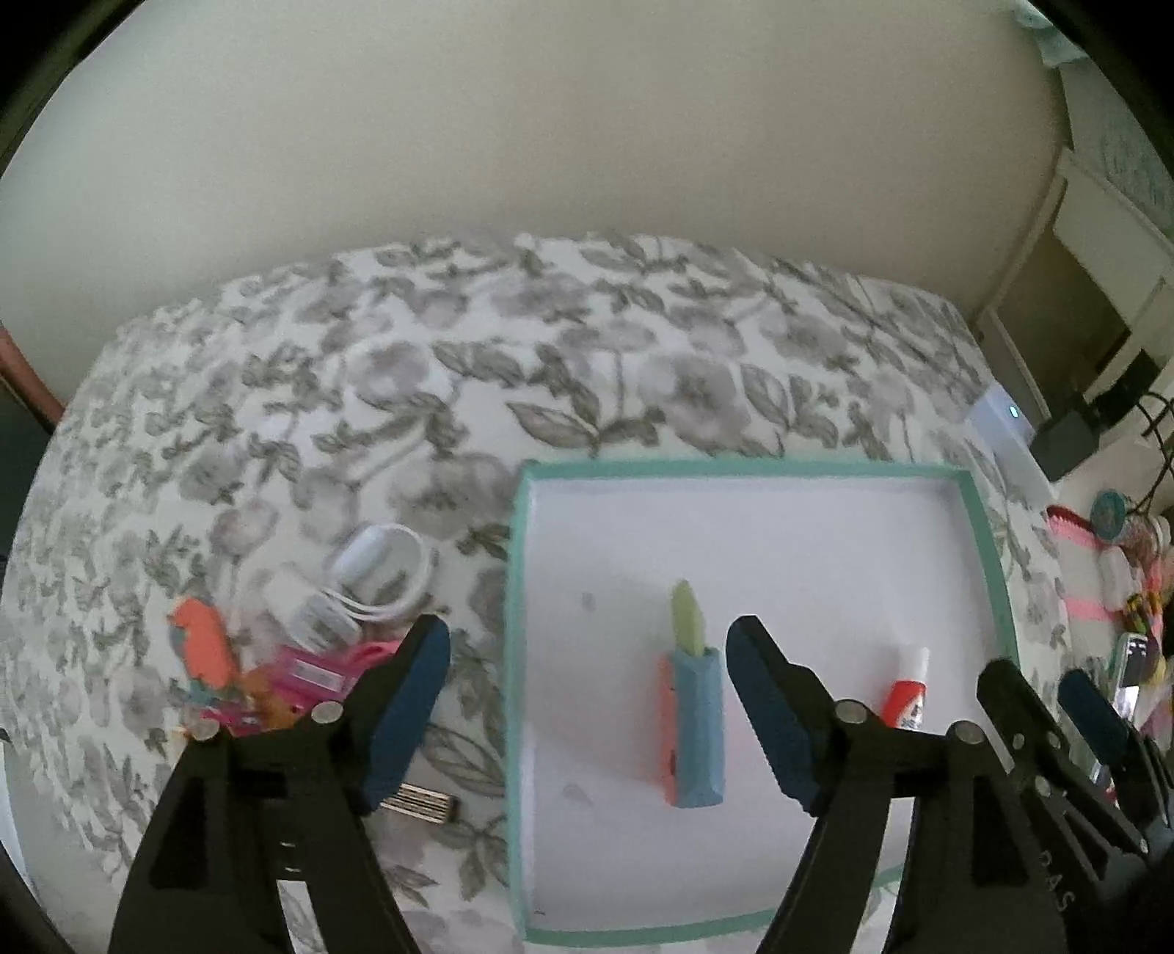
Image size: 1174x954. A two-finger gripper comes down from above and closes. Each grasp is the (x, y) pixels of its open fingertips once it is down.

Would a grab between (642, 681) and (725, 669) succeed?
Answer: Yes

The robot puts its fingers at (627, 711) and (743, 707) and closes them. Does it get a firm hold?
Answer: Yes

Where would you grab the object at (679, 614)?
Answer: [[639, 696], [730, 691]]

